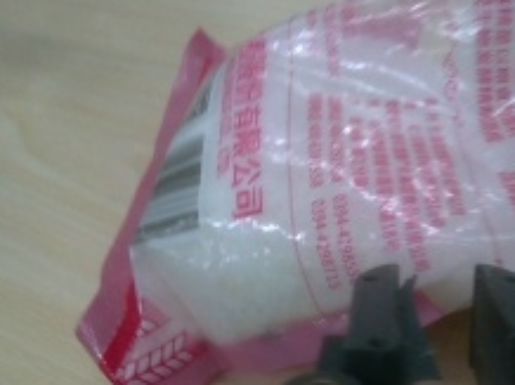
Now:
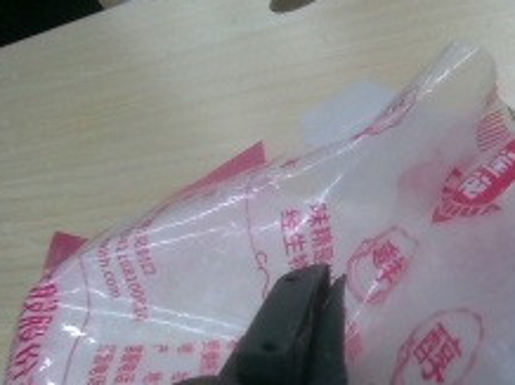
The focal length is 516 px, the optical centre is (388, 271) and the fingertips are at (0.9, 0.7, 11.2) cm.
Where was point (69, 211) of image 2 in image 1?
[170, 20]
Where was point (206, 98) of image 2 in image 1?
out of view
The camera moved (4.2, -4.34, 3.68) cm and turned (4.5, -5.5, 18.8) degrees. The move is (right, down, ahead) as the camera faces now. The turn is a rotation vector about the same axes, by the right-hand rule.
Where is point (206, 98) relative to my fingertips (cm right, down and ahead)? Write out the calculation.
In image 1: out of view, so can't triangulate
Depth by eye ≈ 28.7 cm
Right of the camera = (x - centre x) · depth / focal length = (206 - 388) · 28.7 / 516 = -10.1 cm
Down from the camera = (y - centre y) · depth / focal length = (98 - 271) · 28.7 / 516 = -9.6 cm
Offset = (right, down, depth) - fingertips = (-10.1, -9.6, 28.7) - (0.9, 0.7, 11.2) = (-11.0, -10.3, 17.5) cm
Would the fingertips close on that exact spot? no
